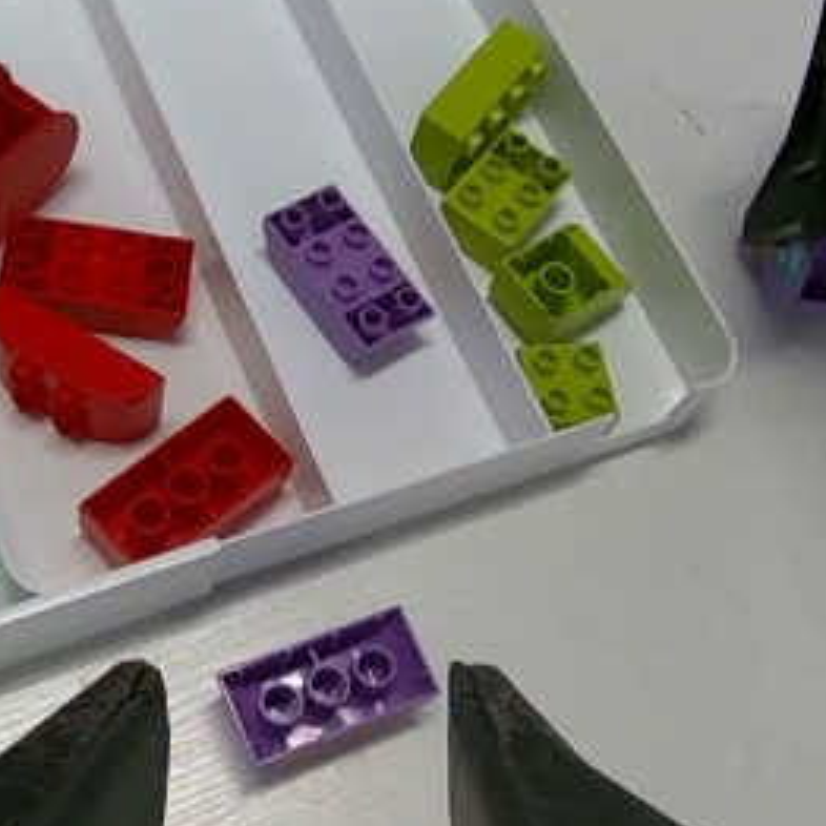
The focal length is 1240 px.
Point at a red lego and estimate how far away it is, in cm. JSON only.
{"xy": [222, 468], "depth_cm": 41.2}
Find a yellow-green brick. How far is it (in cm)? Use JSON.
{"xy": [487, 96], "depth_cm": 46.6}
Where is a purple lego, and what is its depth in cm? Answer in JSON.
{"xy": [332, 263], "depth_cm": 43.8}
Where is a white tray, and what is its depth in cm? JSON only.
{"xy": [250, 36], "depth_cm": 49.4}
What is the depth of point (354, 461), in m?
0.434
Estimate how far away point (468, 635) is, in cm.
42.2
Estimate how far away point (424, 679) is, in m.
0.393
